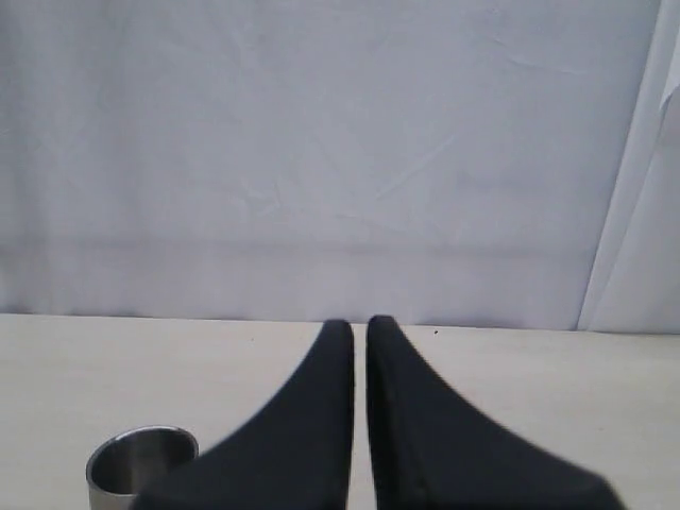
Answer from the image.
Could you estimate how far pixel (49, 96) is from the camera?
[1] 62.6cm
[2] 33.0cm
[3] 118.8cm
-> 1
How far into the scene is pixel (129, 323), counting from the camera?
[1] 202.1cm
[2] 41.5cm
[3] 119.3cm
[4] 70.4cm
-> 4
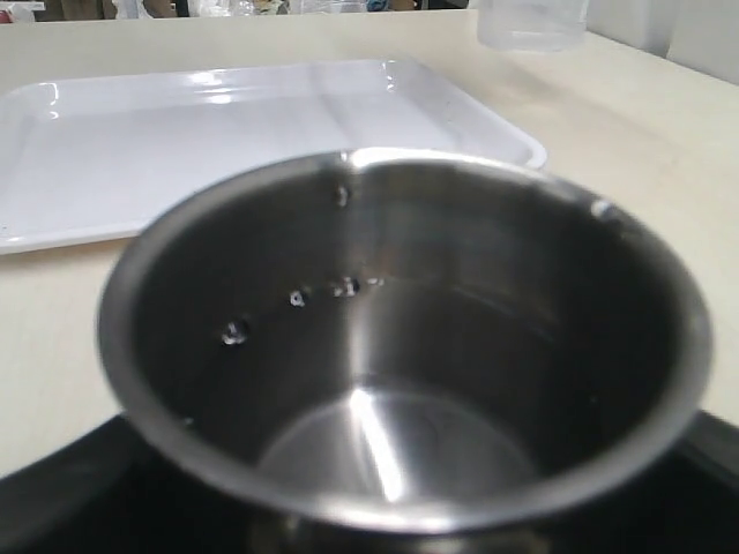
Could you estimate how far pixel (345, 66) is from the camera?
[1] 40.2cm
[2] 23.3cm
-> 1
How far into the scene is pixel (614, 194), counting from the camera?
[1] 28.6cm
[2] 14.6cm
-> 1
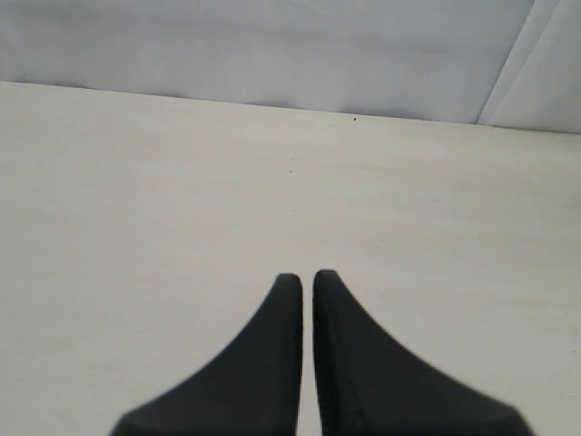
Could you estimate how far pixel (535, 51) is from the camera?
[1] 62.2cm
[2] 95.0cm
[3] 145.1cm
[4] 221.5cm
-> 1
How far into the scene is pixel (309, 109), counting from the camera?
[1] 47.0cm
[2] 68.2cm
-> 2
